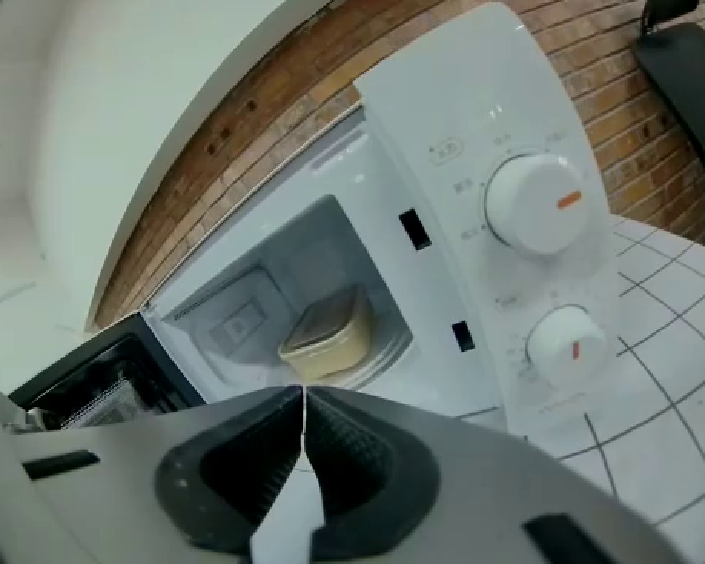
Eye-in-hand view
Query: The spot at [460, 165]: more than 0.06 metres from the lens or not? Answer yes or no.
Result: Yes.
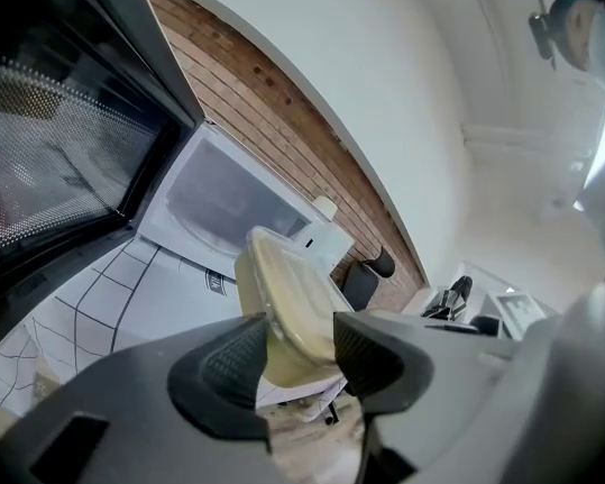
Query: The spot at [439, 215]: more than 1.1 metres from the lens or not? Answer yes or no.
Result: Yes.
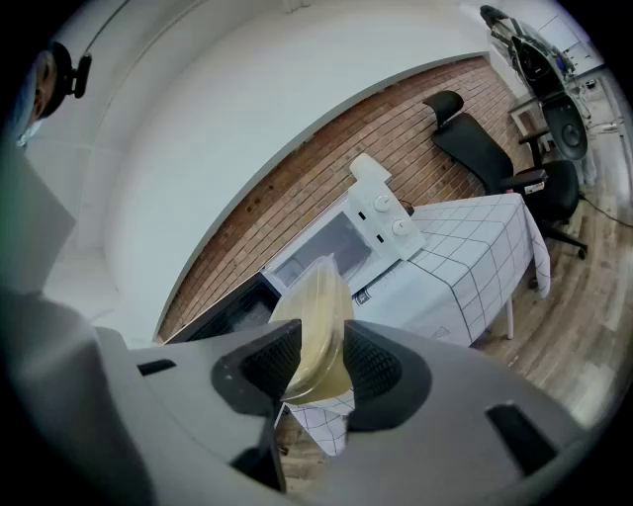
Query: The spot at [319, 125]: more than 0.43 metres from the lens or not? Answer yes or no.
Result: Yes.
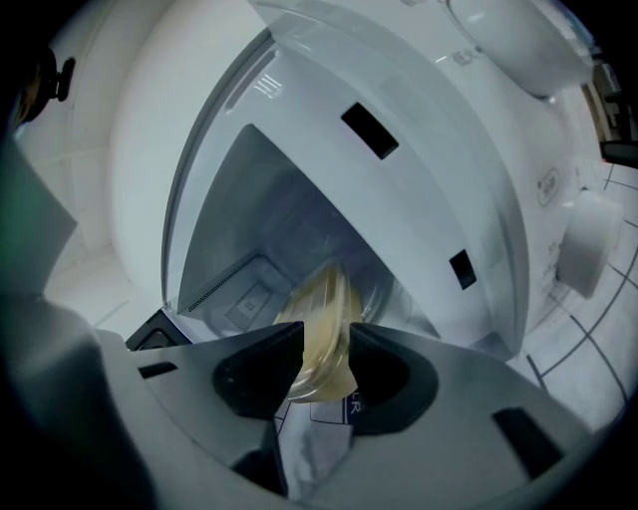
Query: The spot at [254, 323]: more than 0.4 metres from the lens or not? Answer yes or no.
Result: No.
